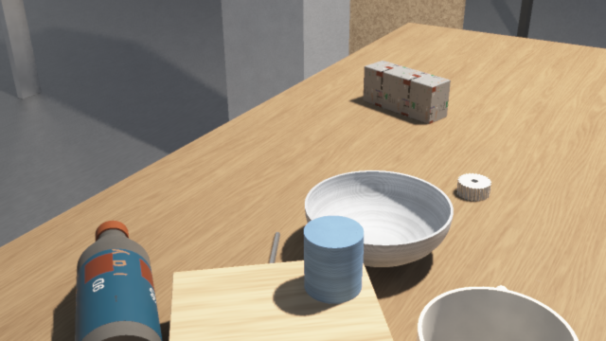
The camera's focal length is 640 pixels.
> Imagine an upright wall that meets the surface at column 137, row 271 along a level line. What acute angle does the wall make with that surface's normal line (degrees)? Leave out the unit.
41
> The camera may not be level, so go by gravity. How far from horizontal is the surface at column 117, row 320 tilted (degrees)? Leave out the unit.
5
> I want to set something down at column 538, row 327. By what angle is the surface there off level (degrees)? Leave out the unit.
89
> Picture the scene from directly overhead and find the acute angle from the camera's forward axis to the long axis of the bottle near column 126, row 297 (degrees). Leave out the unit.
17
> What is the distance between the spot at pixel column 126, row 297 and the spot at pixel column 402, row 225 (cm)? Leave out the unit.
29.5
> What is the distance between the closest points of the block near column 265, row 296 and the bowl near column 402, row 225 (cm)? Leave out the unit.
1.4
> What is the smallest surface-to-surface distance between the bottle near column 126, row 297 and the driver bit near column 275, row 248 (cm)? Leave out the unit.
10.8
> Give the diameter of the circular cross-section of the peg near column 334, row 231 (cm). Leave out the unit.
4.5
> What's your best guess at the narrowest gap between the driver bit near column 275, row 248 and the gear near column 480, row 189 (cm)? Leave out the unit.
21.4
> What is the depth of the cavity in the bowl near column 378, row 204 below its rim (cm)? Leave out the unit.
4.8
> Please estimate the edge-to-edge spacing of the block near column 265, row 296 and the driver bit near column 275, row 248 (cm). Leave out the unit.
5.7
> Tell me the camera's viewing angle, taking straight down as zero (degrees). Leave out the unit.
63
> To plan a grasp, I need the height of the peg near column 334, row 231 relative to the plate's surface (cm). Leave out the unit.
5.0
